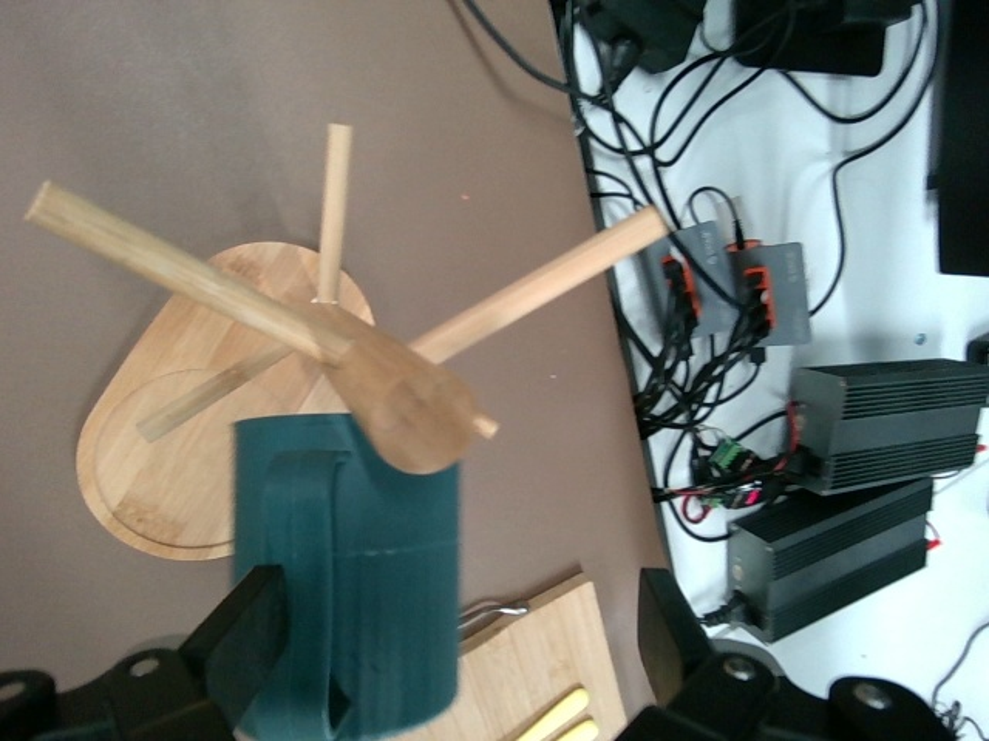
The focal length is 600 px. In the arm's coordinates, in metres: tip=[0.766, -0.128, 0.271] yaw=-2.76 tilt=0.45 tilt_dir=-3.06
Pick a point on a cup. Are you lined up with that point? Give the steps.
Cup: at (365, 587)
Spot straight below the gripper: (455, 594)
Offset right in the image ≈ -0.026 m
Offset up in the image ≈ 0.011 m
Image right, in the arm's axes = (cos(yaw), sin(yaw)) = (cos(-2.76), sin(-2.76)) = (-0.928, -0.372)
Image up, in the arm's axes = (-sin(yaw), cos(yaw)) = (0.372, -0.928)
Move = offset right × image right + offset up × image up = -0.026 × (-0.928, -0.372) + 0.011 × (0.372, -0.928) = (0.028, -0.001) m
Target = tip + move = (0.766, -0.128) + (0.028, -0.001) = (0.794, -0.129) m
Distance to move = √(0.028² + (-0.001)²) = 0.028 m
Lined up (within 0.02 m)? 0.028 ≥ 0.02, so no
